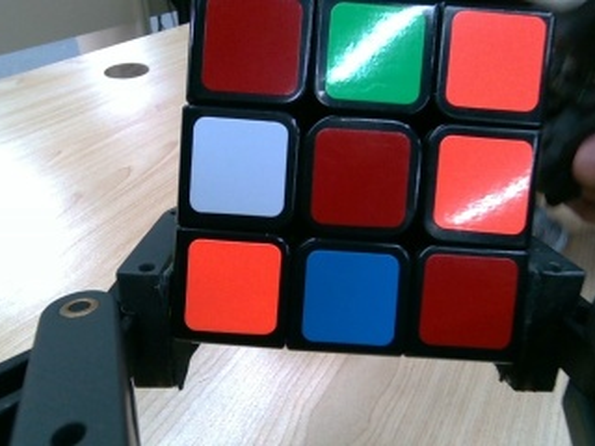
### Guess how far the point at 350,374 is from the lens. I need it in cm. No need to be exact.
around 19 cm

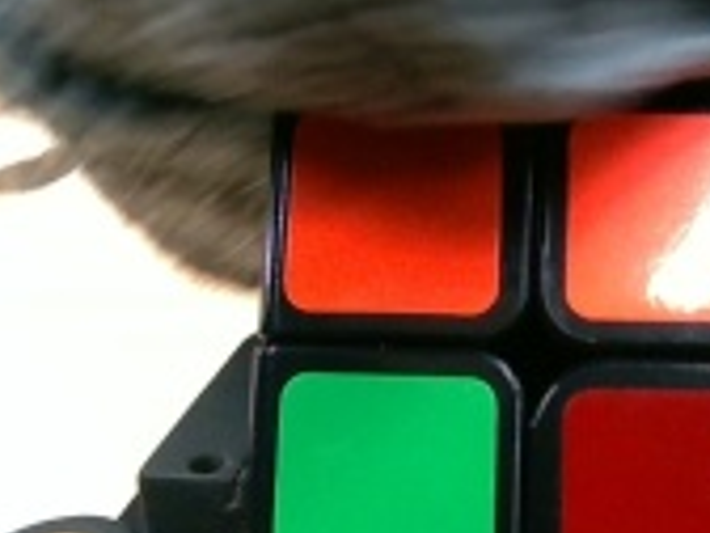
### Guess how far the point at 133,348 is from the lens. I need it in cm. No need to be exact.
around 35 cm

